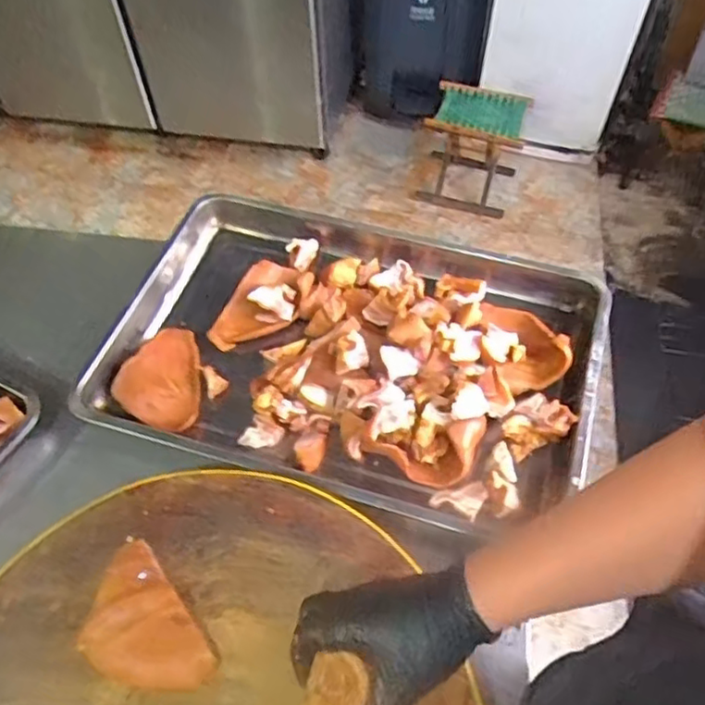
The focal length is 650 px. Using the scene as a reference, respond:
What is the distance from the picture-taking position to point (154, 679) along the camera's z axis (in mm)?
543

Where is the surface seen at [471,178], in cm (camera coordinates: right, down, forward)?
(43.8, -64.3, 239.2)

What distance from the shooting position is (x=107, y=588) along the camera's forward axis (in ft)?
1.90

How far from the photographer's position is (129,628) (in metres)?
0.55

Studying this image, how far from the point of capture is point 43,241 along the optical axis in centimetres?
99.4

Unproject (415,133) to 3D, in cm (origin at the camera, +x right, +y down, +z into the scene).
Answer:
(22.9, -79.2, 234.9)

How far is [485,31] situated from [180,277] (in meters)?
2.00

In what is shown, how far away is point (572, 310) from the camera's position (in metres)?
0.87

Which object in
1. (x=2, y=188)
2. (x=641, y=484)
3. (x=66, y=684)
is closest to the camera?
(x=641, y=484)

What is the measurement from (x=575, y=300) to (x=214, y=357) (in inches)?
18.92

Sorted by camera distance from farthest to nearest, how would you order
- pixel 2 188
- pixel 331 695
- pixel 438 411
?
1. pixel 2 188
2. pixel 438 411
3. pixel 331 695

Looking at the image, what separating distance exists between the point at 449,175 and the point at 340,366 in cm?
178.0

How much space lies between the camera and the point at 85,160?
2257 mm

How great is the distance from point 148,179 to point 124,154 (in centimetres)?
13.4

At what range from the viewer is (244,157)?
2249mm

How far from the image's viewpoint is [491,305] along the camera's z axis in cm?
85.6

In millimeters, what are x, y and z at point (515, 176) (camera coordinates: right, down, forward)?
(591, -637, 2346)

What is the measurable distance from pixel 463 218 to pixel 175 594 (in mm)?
1910

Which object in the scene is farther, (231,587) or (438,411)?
(438,411)

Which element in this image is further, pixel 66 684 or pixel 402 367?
pixel 402 367

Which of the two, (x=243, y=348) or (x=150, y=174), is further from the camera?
(x=150, y=174)

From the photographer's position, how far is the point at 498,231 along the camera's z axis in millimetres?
2202

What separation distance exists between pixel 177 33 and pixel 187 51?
60 mm
